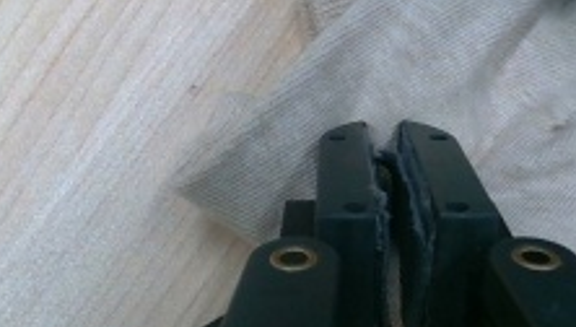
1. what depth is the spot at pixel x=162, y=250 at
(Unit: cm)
11.3
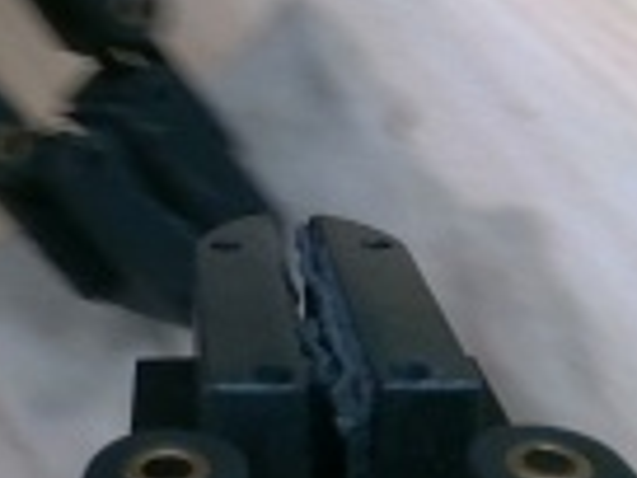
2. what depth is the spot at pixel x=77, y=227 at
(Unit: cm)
13.8
